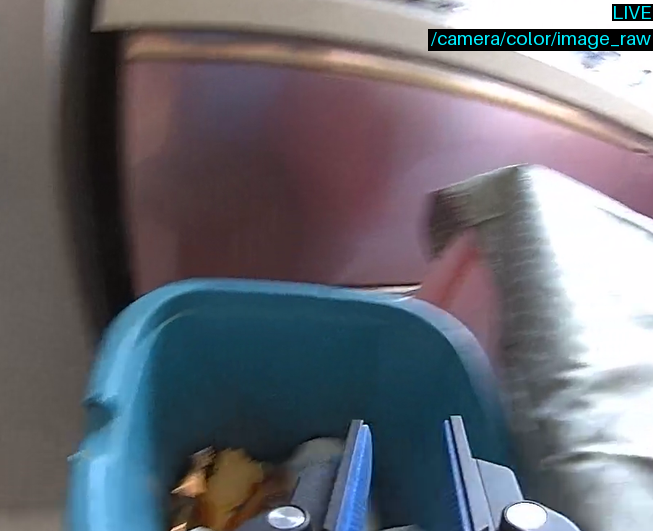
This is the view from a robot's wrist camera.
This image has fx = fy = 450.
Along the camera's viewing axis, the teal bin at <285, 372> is 26.0 cm out.
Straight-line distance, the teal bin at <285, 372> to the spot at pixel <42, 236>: 24.7 cm.
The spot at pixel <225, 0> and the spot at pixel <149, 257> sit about 28.9 cm from each other.
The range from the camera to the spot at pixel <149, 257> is 48.9 cm.
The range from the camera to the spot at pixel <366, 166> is 48.3 cm.
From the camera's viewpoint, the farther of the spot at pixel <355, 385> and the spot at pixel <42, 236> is the spot at pixel <42, 236>.
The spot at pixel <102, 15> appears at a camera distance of 30.0 cm.
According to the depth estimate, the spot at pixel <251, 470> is 29.7 cm from the camera.
